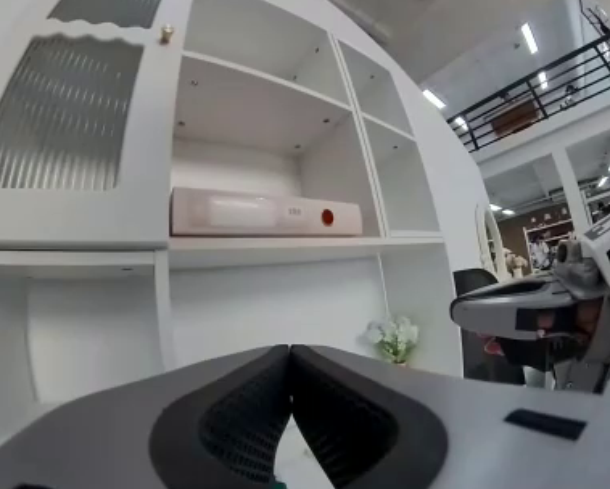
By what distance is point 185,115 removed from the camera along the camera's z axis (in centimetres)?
42.0

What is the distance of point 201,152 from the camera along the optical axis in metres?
0.511

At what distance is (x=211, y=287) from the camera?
47.7 cm

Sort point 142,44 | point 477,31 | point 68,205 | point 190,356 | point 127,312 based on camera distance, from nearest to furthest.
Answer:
point 68,205 → point 142,44 → point 127,312 → point 190,356 → point 477,31

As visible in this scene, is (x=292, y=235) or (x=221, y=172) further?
(x=221, y=172)

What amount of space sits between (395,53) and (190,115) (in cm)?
526.6

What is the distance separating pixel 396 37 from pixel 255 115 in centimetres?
516.7

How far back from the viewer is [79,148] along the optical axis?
19.1cm

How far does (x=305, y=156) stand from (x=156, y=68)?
448 mm

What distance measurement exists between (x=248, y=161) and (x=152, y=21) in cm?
37.2

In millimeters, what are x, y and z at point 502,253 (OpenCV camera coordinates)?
(1613, 95, 1691)

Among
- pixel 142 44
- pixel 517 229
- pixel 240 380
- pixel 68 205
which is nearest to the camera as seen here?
pixel 240 380

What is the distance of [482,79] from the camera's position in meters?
3.623

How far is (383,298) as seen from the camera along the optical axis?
78.9 centimetres

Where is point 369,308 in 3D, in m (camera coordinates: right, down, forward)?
(0.201, 0.200, 0.741)

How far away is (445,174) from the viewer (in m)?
1.394

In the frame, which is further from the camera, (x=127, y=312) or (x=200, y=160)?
(x=200, y=160)

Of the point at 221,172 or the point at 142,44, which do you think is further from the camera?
the point at 221,172

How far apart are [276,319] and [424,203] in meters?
0.512

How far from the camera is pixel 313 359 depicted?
3.85 inches

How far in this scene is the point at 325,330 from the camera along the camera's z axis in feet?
2.057

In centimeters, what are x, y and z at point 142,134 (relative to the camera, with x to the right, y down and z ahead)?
(-18.9, -12.7, 23.2)

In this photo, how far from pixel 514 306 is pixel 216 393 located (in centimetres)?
20.4
